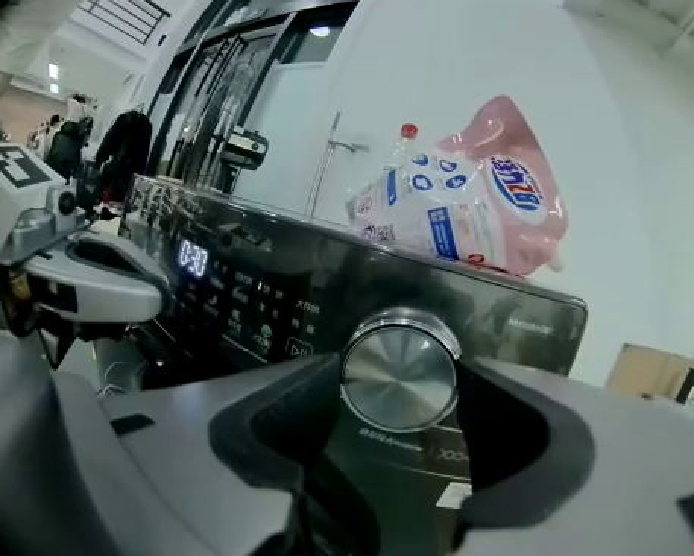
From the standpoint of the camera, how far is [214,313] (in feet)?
0.556

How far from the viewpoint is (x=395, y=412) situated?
10.7 cm

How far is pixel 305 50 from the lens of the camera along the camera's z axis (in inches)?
54.90

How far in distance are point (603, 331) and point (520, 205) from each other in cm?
97.6

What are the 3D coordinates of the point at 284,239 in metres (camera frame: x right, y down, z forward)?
(-0.039, -0.023, 0.142)

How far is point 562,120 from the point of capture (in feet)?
1.698

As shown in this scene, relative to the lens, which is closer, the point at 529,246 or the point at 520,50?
the point at 529,246

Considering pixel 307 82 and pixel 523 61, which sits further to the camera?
pixel 307 82

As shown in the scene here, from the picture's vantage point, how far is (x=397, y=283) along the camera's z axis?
0.120 meters

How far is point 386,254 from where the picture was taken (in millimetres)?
121

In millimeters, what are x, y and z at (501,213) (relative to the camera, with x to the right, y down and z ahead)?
(140, -57, 171)

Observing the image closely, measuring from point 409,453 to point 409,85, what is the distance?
116.8 cm

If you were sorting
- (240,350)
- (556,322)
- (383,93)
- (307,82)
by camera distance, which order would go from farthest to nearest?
(307,82)
(383,93)
(240,350)
(556,322)

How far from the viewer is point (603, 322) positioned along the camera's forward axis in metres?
0.553

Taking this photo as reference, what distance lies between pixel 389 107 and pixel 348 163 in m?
0.313

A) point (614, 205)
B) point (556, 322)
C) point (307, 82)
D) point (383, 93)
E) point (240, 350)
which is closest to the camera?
point (556, 322)

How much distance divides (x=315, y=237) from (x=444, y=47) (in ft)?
4.036

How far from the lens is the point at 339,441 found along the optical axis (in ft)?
0.470

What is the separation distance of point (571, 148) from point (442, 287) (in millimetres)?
1038

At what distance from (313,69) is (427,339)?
1990mm

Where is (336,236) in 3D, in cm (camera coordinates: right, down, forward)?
(-0.6, -2.4, 13.0)

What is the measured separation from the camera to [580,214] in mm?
554

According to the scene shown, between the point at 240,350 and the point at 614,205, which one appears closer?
the point at 240,350
